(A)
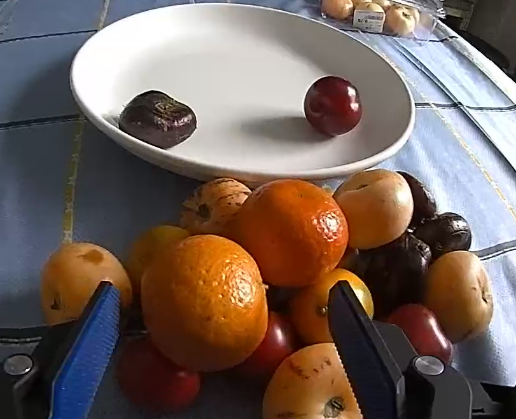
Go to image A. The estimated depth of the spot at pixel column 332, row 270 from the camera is 159 mm.
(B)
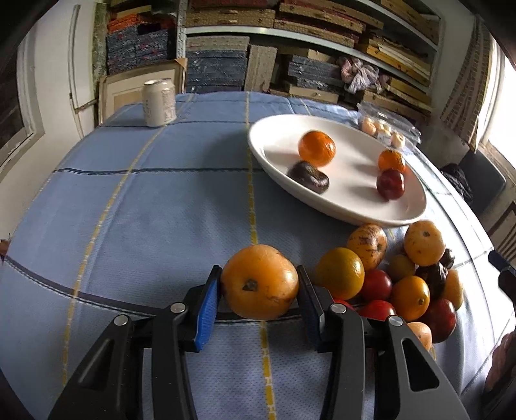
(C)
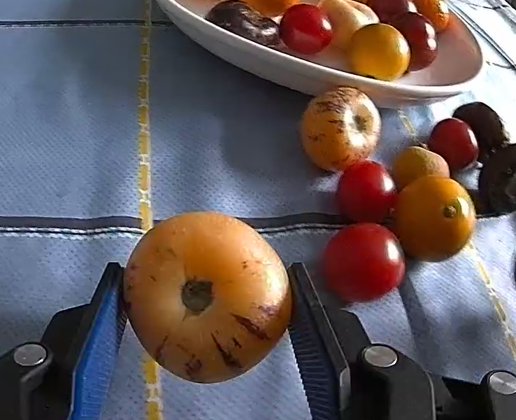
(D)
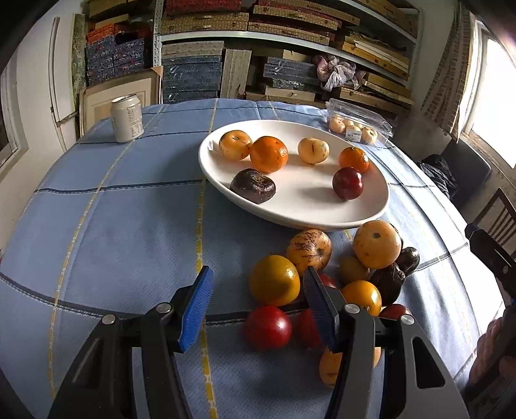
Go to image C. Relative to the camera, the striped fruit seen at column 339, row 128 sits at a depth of 187 mm.
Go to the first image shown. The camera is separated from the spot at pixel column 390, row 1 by 448 mm.
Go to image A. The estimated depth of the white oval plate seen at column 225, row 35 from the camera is 353 mm.
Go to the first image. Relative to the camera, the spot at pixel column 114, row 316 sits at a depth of 108 mm.
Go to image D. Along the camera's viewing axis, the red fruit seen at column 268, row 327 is 110 mm out.
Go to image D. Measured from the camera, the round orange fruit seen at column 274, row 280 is 128 mm away.
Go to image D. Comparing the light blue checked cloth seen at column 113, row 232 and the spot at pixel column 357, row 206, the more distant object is the spot at pixel column 357, row 206.
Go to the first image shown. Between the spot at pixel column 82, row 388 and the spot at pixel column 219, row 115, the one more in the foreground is the spot at pixel column 82, row 388.
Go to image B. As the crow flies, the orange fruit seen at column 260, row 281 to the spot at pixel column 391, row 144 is 499 mm.
